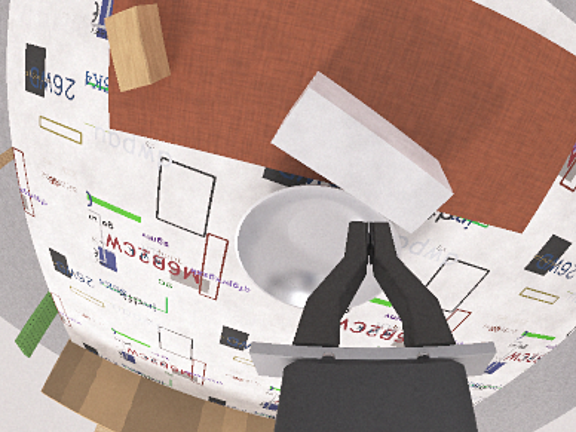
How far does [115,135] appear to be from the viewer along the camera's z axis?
0.373 meters

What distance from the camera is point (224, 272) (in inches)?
18.66

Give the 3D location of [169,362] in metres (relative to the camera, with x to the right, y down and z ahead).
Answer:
(-0.285, 0.340, 0.704)

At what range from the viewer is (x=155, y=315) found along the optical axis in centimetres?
58.6

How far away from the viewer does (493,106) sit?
27.3 centimetres

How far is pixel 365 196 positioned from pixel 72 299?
27.34 inches

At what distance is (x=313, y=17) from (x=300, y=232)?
241 millimetres

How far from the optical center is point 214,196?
0.398 meters

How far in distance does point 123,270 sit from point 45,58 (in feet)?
1.156

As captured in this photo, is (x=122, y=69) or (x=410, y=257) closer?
(x=122, y=69)

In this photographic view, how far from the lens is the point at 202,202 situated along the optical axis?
40.7 centimetres

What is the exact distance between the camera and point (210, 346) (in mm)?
614

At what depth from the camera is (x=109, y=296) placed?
1.921 feet

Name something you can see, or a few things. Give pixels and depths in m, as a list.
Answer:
- block (362, 153): 0.261 m
- bowl (303, 241): 0.408 m

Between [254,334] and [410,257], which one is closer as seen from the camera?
[410,257]

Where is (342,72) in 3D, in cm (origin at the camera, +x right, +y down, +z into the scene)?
(4.7, -13.4, 28.7)

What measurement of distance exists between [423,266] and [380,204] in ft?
0.570
